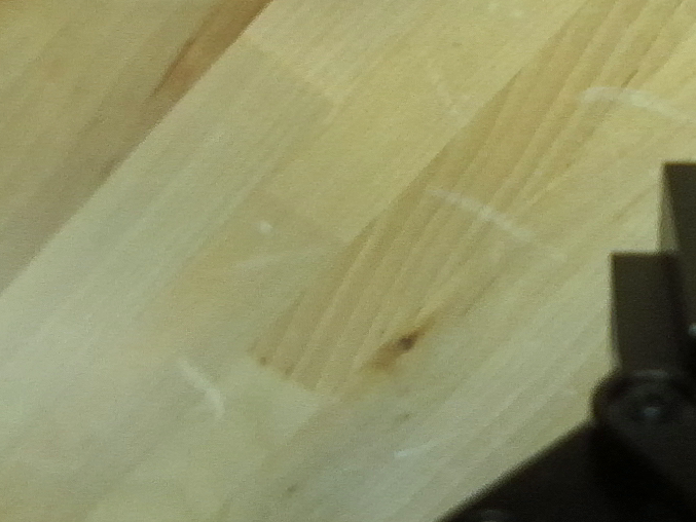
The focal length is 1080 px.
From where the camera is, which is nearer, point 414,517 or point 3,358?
point 3,358

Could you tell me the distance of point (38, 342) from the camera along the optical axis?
0.29 meters

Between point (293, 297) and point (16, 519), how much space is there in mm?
95

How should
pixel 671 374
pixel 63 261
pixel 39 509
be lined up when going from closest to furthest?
pixel 671 374 < pixel 63 261 < pixel 39 509

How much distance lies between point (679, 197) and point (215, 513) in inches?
8.22

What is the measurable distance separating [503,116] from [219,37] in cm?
7.1

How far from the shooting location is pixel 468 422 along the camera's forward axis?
323mm

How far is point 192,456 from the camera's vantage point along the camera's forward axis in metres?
0.31

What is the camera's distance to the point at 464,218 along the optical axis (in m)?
0.29

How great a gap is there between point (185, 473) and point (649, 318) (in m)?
0.21

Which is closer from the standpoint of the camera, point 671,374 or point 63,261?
point 671,374

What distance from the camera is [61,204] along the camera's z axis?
27.0 centimetres

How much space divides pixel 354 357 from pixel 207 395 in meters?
0.04

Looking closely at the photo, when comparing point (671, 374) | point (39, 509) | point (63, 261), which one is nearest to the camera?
point (671, 374)

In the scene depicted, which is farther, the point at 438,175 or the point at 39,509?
the point at 39,509

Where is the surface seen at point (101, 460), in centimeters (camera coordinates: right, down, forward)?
(-6.3, 5.2, 30.9)

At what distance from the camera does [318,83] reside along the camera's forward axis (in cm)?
26.2

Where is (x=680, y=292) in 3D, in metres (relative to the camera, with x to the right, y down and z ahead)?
(0.040, 0.004, 0.126)

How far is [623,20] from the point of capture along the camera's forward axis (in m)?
0.26

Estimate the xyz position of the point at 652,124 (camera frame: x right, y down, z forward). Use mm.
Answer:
(81, -36, 279)

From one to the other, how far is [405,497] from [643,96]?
0.14 meters

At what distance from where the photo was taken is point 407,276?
29.3 centimetres

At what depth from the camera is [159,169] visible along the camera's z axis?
26.8 centimetres
